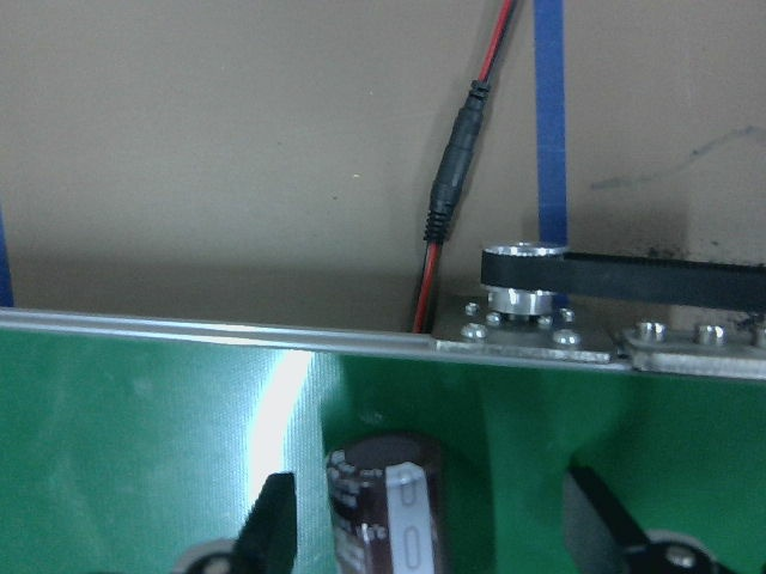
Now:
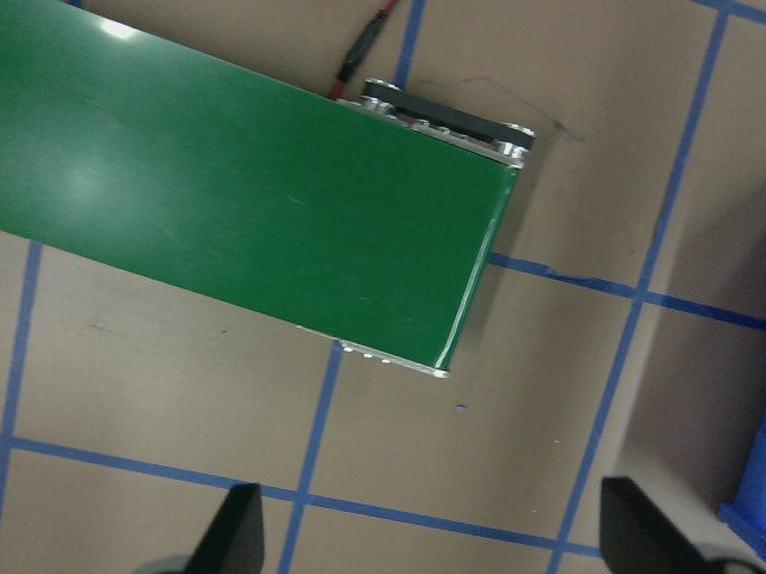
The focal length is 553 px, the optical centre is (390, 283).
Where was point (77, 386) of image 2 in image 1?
out of view
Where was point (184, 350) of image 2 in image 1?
out of view
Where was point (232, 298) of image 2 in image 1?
out of view
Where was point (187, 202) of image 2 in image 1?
out of view
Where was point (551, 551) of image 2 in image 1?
out of view
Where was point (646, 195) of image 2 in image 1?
out of view
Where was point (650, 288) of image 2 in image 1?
out of view
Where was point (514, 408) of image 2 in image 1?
out of view
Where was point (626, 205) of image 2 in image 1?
out of view
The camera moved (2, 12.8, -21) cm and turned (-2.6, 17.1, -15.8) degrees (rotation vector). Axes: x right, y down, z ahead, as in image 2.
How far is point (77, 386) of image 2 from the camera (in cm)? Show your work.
Match in image 1: out of view, so can't triangulate
Depth by eye: about 44.6 cm
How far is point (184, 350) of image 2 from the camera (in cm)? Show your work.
Match in image 1: out of view, so can't triangulate
Depth by eye: about 44.7 cm
